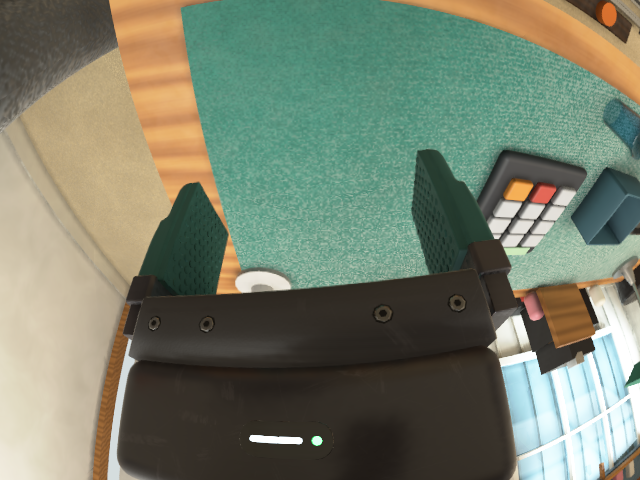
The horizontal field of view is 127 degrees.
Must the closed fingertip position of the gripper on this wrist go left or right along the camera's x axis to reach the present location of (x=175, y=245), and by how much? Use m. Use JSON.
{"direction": "left", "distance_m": 0.049}

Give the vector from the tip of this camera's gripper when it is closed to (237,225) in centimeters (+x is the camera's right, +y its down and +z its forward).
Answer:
(-13.3, -0.4, 33.7)

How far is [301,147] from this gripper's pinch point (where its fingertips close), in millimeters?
246

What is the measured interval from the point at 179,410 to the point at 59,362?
7.255ft

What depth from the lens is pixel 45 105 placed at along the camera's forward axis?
0.875 m

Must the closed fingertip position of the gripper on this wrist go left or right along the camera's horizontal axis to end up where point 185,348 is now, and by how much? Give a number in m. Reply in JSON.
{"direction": "left", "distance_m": 0.029}

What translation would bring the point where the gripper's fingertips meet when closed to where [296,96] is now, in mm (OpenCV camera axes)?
(-22, -143, 169)

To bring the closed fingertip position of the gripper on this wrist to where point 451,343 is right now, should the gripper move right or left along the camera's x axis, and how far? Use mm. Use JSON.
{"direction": "right", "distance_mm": 33}

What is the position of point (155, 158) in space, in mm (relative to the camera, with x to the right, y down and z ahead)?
(-236, -117, 355)

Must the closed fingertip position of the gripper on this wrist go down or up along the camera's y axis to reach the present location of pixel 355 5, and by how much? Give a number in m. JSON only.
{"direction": "up", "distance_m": 0.211}

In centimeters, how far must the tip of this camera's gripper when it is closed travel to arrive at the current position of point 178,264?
6.5

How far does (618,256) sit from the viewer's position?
602 mm

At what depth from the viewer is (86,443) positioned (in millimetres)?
1247

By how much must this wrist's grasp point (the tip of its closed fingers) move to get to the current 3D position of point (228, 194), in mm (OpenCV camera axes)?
(-132, -48, 283)

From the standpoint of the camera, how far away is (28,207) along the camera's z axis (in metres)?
1.066

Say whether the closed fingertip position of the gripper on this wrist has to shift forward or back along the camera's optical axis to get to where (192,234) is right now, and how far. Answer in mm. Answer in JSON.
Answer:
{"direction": "back", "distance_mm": 19}

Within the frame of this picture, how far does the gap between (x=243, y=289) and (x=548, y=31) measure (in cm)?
69.7

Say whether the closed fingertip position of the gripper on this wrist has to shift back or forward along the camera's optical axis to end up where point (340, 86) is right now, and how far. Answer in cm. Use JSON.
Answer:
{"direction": "forward", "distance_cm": 16.0}

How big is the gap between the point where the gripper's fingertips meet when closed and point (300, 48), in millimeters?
219

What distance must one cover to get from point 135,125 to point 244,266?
1060 mm
